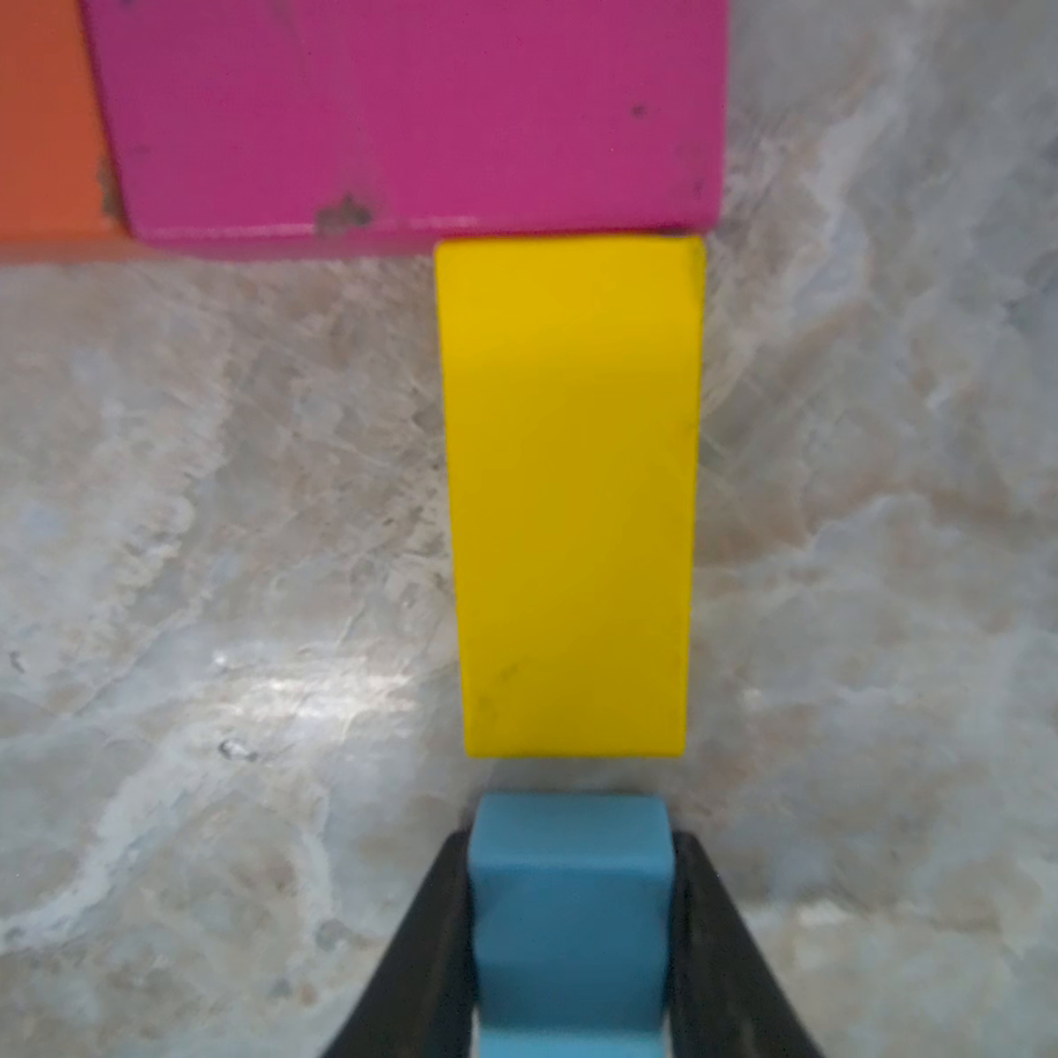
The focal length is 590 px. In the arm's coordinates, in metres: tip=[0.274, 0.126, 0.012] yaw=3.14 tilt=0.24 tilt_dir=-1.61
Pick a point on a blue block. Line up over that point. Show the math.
Blue block: pixel (572, 857)
Where the gripper would land: (589, 867)
Gap right in the image: about -0.002 m
Gap up in the image: about 0.013 m
Image right, in the arm's axes = (cos(yaw), sin(yaw)) = (cos(3.14), sin(3.14)) = (-1.000, 0.002)
Image up, in the arm's axes = (-sin(yaw), cos(yaw)) = (-0.002, -1.000)
Move = gap right * image right + gap up * image up = -0.002 * (-1.000, 0.002) + 0.013 * (-0.002, -1.000) = (0.002, -0.013) m
Target = tip + move = (0.274, 0.126) + (0.002, -0.013) = (0.276, 0.113) m
Distance to move = sqrt(0.002^2 + (-0.013)^2) = 0.013 m
Lined up already (within 0.02 m)? 0.013 < 0.02, so yes
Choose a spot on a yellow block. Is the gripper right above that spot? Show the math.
Yellow block: pixel (566, 317)
Where the gripper would land: (589, 867)
Gap right in the image: about -0.003 m
Gap up in the image: about 0.078 m
Image right, in the arm's axes = (cos(yaw), sin(yaw)) = (cos(3.14), sin(3.14)) = (-1.000, 0.002)
Image up, in the arm's axes = (-sin(yaw), cos(yaw)) = (-0.002, -1.000)
Move = gap right * image right + gap up * image up = -0.003 * (-1.000, 0.002) + 0.078 * (-0.002, -1.000) = (0.003, -0.078) m
Target = tip + move = (0.274, 0.126) + (0.003, -0.078) = (0.277, 0.048) m
Distance to move = sqrt(0.003^2 + (-0.078)^2) = 0.078 m
Lined up (within 0.02 m)? 0.078 >= 0.02, so no
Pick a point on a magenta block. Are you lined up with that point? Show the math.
Magenta block: pixel (314, 126)
Where the gripper would land: (589, 867)
Gap right in the image: about -0.029 m
Gap up in the image: about 0.095 m
Image right, in the arm's axes = (cos(yaw), sin(yaw)) = (cos(3.14), sin(3.14)) = (-1.000, 0.002)
Image up, in the arm's axes = (-sin(yaw), cos(yaw)) = (-0.002, -1.000)
Move = gap right * image right + gap up * image up = -0.029 * (-1.000, 0.002) + 0.095 * (-0.002, -1.000) = (0.029, -0.095) m
Target = tip + move = (0.274, 0.126) + (0.029, -0.095) = (0.303, 0.031) m
Distance to move = sqrt(0.029^2 + (-0.095)^2) = 0.099 m
Lined up (within 0.02 m)? 0.099 >= 0.02, so no
